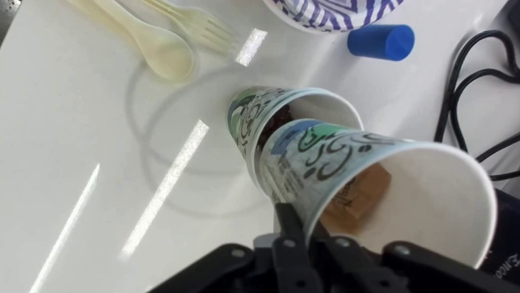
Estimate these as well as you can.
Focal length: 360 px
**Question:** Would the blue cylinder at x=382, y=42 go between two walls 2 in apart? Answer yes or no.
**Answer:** yes

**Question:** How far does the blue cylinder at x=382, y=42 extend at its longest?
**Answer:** 6.4 cm

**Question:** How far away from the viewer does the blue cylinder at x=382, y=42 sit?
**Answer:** 31.3 cm

